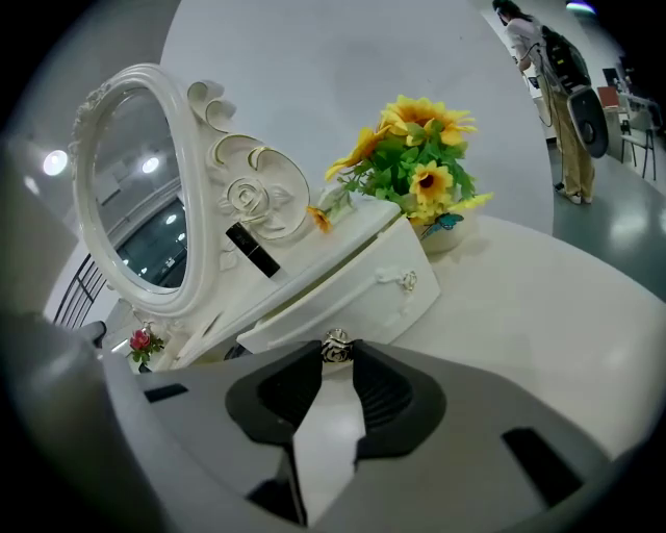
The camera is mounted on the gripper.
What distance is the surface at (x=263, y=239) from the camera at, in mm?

237 mm

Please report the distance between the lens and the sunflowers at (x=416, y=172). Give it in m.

0.090 m

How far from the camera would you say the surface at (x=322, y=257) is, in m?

0.120 m

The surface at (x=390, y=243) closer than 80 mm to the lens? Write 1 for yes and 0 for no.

0

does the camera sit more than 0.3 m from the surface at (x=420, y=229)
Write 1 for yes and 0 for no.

0

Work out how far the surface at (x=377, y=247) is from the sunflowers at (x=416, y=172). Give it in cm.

5.8 cm

